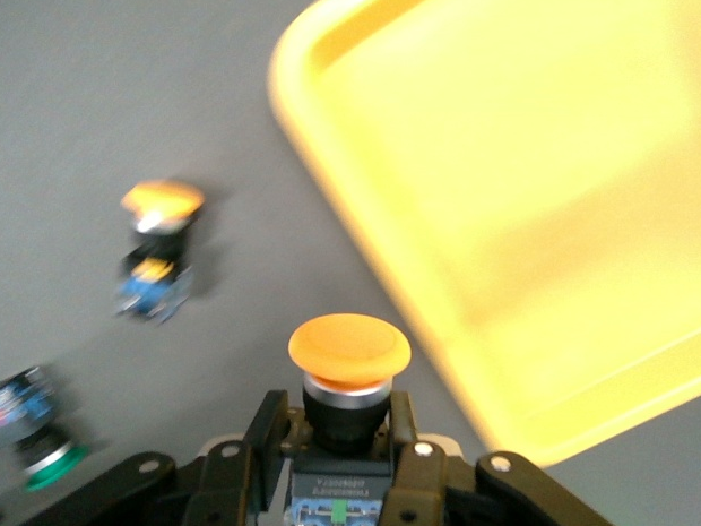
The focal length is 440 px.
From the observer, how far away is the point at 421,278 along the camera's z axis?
0.900 feet

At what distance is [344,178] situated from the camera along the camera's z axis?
0.799 ft

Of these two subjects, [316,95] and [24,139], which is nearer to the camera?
[316,95]

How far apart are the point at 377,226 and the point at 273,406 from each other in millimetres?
133

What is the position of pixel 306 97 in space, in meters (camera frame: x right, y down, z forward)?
(-0.023, -0.086, 0.230)

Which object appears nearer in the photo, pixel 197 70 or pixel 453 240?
pixel 197 70

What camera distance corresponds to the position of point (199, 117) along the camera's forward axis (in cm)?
26.3

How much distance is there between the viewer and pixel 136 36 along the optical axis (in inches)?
9.77

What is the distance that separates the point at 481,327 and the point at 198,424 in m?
0.225

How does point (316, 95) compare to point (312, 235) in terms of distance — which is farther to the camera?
point (312, 235)

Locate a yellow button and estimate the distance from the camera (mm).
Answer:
(349, 373), 124 mm

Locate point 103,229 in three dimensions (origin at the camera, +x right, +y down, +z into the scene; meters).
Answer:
(-0.160, -0.022, 0.284)

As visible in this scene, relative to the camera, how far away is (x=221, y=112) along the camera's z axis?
0.860 ft

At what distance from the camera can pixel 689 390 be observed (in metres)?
0.296

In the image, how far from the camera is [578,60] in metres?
0.252

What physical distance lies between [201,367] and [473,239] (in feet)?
0.695

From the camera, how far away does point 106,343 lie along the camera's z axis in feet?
1.019

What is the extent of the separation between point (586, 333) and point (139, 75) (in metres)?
0.338
